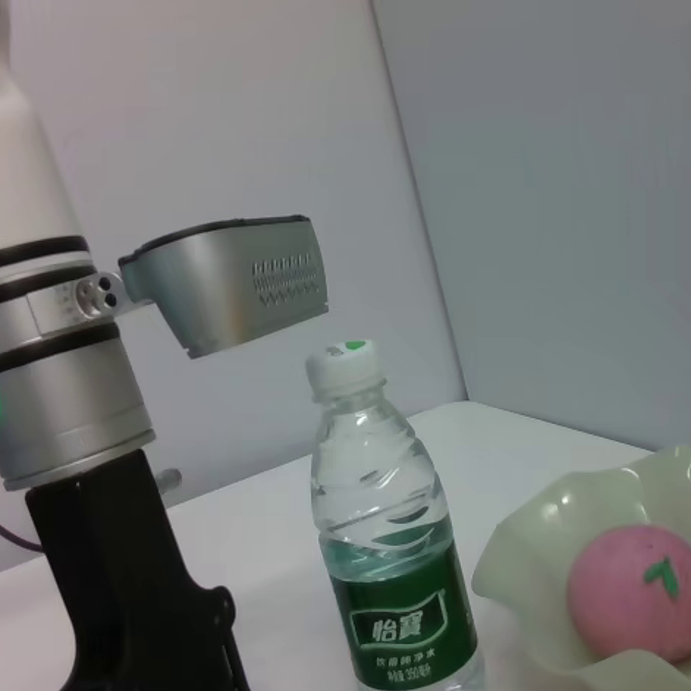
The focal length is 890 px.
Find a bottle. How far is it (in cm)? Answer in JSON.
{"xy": [392, 586], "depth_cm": 38.4}
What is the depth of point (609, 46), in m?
0.586
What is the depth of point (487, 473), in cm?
69.6
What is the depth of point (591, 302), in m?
0.681
